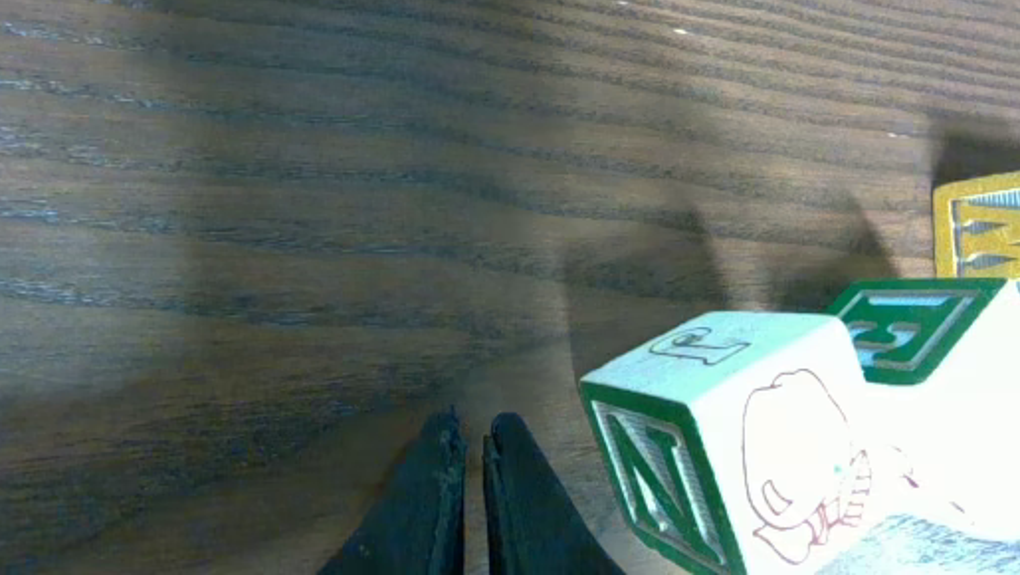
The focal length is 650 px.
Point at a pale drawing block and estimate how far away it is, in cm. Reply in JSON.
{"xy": [973, 403], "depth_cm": 9.9}
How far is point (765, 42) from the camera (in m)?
0.133
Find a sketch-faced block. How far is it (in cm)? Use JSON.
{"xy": [721, 407], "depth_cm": 8.2}
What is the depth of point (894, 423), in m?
0.101
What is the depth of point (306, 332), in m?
0.094
